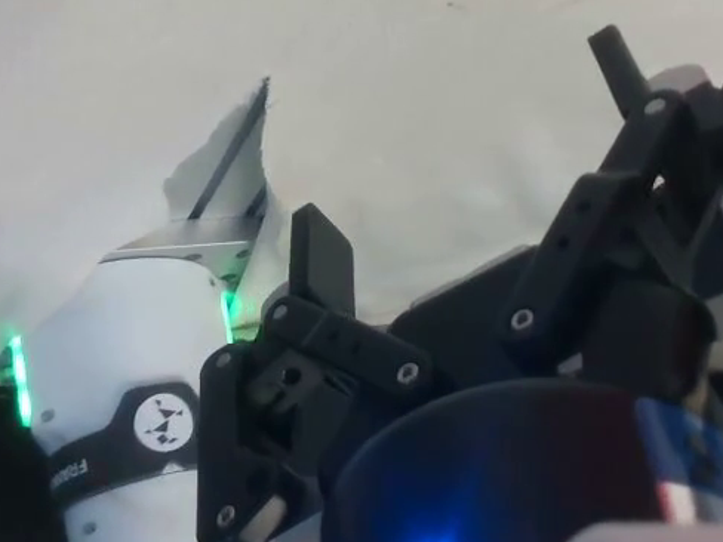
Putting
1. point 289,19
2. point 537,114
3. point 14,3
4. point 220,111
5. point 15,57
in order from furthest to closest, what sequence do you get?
1. point 537,114
2. point 220,111
3. point 289,19
4. point 15,57
5. point 14,3

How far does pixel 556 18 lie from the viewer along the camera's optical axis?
0.501m

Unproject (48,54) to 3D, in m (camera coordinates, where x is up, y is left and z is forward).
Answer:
(0.099, 0.143, 0.410)

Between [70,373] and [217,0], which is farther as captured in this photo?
[70,373]

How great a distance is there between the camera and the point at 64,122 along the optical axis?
461 mm

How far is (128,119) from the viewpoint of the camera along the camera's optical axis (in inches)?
18.62

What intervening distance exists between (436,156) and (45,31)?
292 millimetres

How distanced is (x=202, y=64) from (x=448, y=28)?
0.132 meters

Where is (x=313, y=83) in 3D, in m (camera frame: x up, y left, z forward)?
(0.103, 0.026, 0.492)

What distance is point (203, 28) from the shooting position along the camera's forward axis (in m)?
0.424

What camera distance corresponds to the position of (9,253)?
55.0cm

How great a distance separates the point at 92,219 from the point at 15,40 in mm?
160

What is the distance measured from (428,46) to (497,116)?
0.113 metres

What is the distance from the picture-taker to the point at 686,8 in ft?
1.743

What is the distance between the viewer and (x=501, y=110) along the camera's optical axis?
0.582 m

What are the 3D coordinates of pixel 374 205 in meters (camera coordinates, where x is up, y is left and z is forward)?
(0.049, -0.009, 0.662)

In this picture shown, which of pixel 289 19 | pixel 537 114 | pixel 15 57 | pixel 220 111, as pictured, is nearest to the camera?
pixel 15 57

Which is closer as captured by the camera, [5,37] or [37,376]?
[5,37]

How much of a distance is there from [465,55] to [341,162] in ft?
0.383

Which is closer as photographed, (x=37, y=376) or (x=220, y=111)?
(x=220, y=111)

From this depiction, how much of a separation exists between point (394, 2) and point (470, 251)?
392 millimetres

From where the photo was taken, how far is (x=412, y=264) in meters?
0.802

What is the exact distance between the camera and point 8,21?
38.4 cm
